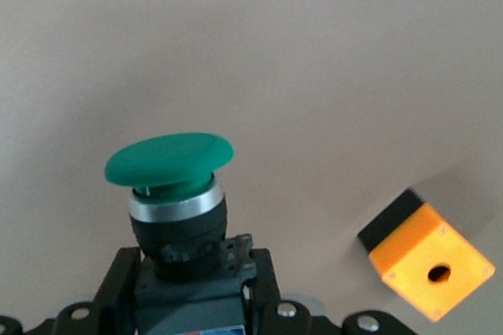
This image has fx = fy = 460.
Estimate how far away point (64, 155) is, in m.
0.402
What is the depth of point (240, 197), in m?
0.429
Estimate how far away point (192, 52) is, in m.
0.383
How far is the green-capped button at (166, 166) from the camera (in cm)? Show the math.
Actual size ≈ 3.6 cm
Endpoints: (106, 166), (220, 166)
Size in the image = 220 − 106 = 114 px
Depth = focal length × actual size ÷ size in the image = 460 × 3.6 ÷ 114 = 14.5 cm
